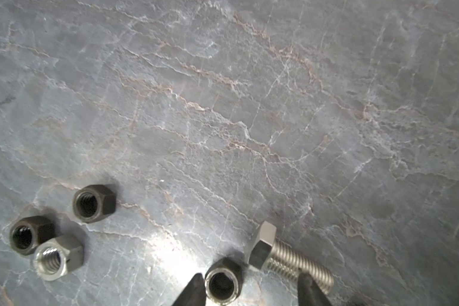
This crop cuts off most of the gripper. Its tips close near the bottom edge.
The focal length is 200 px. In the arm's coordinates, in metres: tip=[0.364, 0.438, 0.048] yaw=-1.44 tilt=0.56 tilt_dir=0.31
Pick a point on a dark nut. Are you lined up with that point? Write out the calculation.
Dark nut: at (223, 284)
Where the gripper would land: (252, 267)
Error right in the image ~ -0.019 m
Error up in the image ~ -0.013 m
Image right, in the arm's axes = (cos(yaw), sin(yaw)) = (cos(-1.44), sin(-1.44)) = (0.130, -0.991)
Image up, in the arm's axes = (-sin(yaw), cos(yaw)) = (0.991, 0.130)
Move = error right * image right + error up * image up = -0.019 * (0.130, -0.991) + (-0.013) * (0.991, 0.130) = (-0.015, 0.017) m
New position = tip + move = (0.364, 0.438) + (-0.015, 0.017) = (0.349, 0.455) m
Distance to move = sqrt((-0.015)**2 + 0.017**2) = 0.023 m
Lined up (within 0.02 m)? 0.023 >= 0.02, so no
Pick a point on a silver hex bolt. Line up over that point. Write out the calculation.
Silver hex bolt: at (291, 261)
Where the gripper would land: (252, 267)
Error right in the image ~ 0.023 m
Error up in the image ~ 0.004 m
Image right, in the arm's axes = (cos(yaw), sin(yaw)) = (cos(-1.44), sin(-1.44)) = (0.130, -0.991)
Image up, in the arm's axes = (-sin(yaw), cos(yaw)) = (0.991, 0.130)
Move = error right * image right + error up * image up = 0.023 * (0.130, -0.991) + 0.004 * (0.991, 0.130) = (0.007, -0.022) m
New position = tip + move = (0.364, 0.438) + (0.007, -0.022) = (0.371, 0.416) m
Distance to move = sqrt(0.007**2 + (-0.022)**2) = 0.023 m
Lined up before the move (within 0.02 m)? 0.023 >= 0.02, so no
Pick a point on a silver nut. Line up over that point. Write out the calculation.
Silver nut: at (56, 258)
Where the gripper would land: (252, 267)
Error right in the image ~ -0.135 m
Error up in the image ~ -0.002 m
Image right, in the arm's axes = (cos(yaw), sin(yaw)) = (cos(-1.44), sin(-1.44)) = (0.130, -0.991)
Image up, in the arm's axes = (-sin(yaw), cos(yaw)) = (0.991, 0.130)
Move = error right * image right + error up * image up = -0.135 * (0.130, -0.991) + (-0.002) * (0.991, 0.130) = (-0.020, 0.134) m
New position = tip + move = (0.364, 0.438) + (-0.020, 0.134) = (0.344, 0.572) m
Distance to move = sqrt((-0.020)**2 + 0.134**2) = 0.135 m
Lined up before the move (within 0.02 m)? 0.135 >= 0.02, so no
